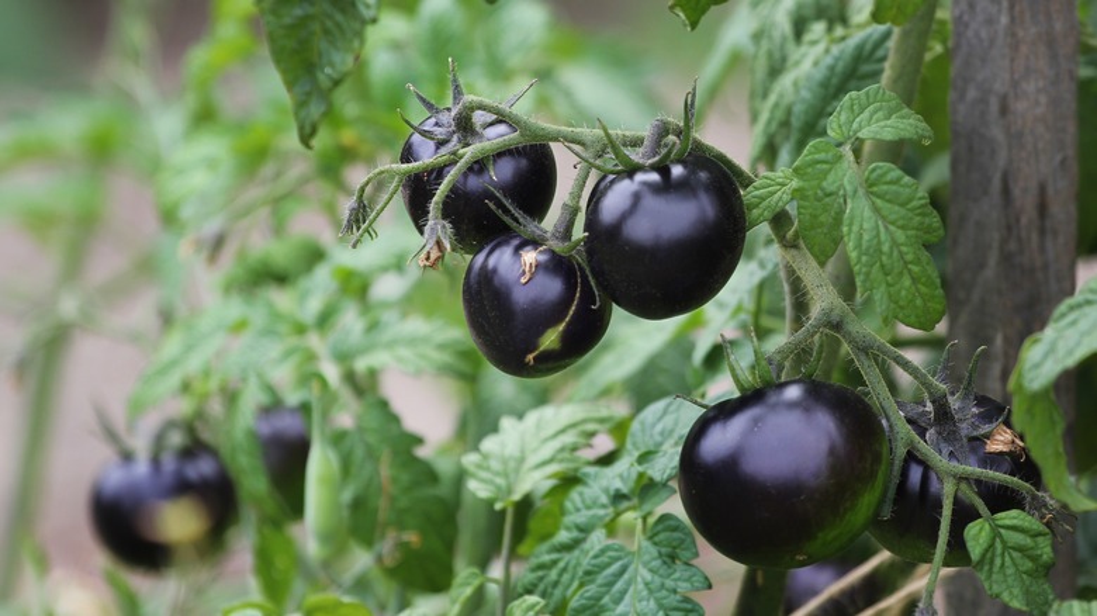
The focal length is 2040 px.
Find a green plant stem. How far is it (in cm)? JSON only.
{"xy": [492, 146], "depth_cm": 59.2}
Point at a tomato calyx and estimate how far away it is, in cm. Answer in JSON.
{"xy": [456, 118], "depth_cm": 60.0}
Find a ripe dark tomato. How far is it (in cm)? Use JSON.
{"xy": [785, 473], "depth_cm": 57.9}
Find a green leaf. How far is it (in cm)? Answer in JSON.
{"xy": [395, 499], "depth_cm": 82.1}
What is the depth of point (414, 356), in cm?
83.7
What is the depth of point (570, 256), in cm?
59.6
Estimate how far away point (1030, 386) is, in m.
0.549
